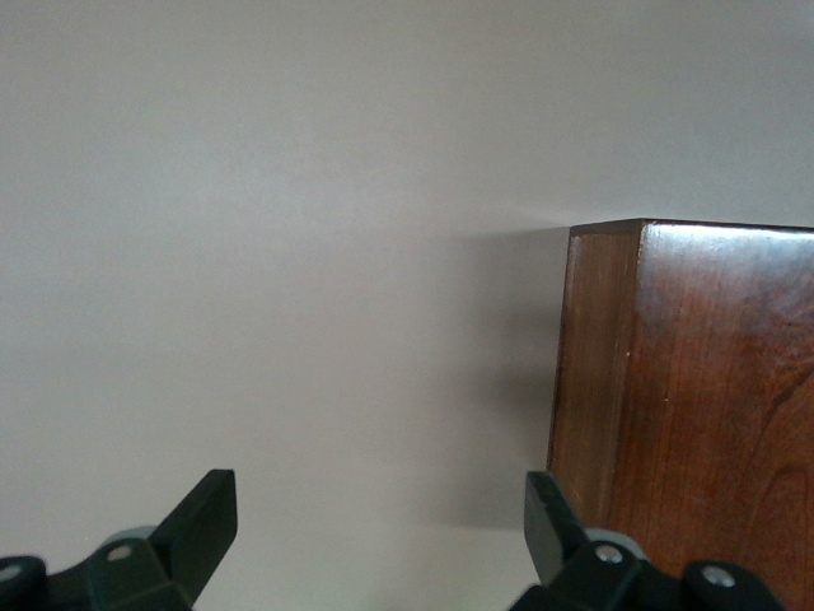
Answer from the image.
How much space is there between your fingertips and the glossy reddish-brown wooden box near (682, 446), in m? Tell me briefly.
roughly 0.36 m
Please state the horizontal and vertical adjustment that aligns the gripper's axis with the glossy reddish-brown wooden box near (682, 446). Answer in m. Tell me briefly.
Move 0.24 m right and 0.08 m down.
